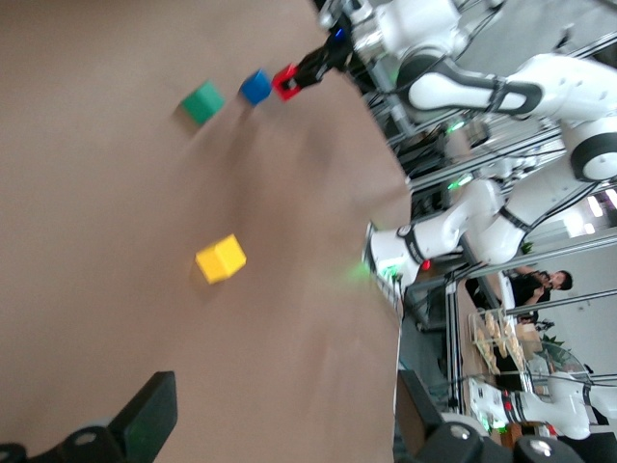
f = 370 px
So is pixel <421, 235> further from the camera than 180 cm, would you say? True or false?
false
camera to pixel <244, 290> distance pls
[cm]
approximately 66.3 cm
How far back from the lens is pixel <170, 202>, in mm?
approximately 590 mm
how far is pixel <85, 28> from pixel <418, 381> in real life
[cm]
approximately 68.1 cm
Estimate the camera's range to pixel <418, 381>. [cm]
approximately 13.6 cm
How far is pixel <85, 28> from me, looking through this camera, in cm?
approximately 56.2 cm
